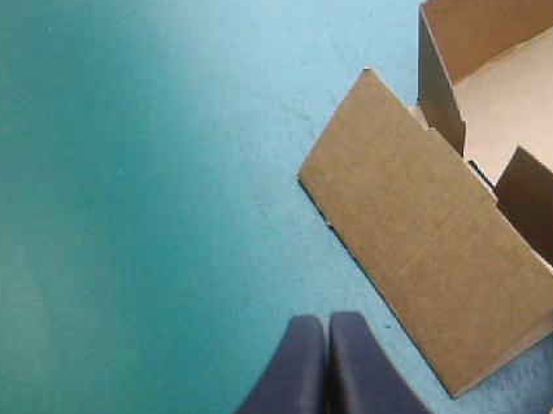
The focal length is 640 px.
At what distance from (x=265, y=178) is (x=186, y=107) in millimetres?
92

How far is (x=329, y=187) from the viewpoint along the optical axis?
0.419m

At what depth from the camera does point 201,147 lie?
18.70 inches

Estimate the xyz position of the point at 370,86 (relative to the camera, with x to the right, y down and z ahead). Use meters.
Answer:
(0.055, -0.071, 0.370)

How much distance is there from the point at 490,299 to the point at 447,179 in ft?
0.217

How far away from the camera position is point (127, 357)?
413mm

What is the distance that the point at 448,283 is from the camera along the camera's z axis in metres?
0.351

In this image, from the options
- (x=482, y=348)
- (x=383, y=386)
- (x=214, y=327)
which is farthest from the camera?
(x=214, y=327)

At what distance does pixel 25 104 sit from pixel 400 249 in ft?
1.063

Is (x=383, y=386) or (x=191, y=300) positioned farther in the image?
(x=191, y=300)

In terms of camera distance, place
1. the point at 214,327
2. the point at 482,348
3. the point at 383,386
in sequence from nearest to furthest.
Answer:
1. the point at 383,386
2. the point at 482,348
3. the point at 214,327

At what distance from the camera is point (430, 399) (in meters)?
0.370

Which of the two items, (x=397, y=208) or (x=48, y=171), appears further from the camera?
(x=48, y=171)

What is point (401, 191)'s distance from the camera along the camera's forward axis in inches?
14.39

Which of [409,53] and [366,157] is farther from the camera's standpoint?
[409,53]

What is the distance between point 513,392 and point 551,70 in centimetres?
23.3

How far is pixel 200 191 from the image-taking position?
0.458 meters

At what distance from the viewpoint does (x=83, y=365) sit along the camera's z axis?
41.6cm

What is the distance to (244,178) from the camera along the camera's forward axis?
17.98 inches

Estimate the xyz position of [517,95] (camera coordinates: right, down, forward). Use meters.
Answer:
(0.172, -0.080, 0.450)

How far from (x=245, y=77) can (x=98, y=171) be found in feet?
0.431

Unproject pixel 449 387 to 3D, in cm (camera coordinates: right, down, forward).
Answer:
(10.0, 10.4, 36.7)
